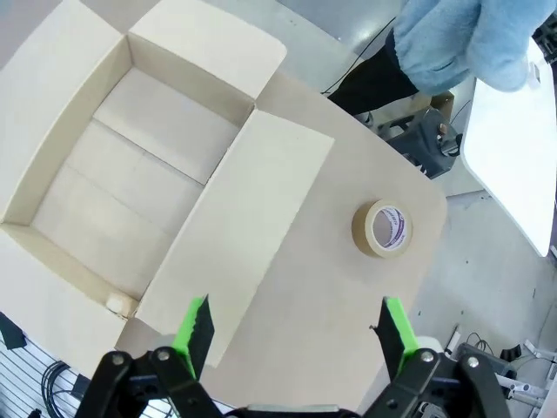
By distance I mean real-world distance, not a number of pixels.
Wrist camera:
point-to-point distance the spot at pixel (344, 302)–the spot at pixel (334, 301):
0.8 inches
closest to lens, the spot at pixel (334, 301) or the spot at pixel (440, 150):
the spot at pixel (334, 301)
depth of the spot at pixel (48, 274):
13.0 inches
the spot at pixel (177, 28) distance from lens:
15.9 inches
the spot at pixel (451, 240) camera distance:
72.4 inches
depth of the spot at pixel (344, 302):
22.0 inches
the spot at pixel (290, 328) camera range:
20.7 inches
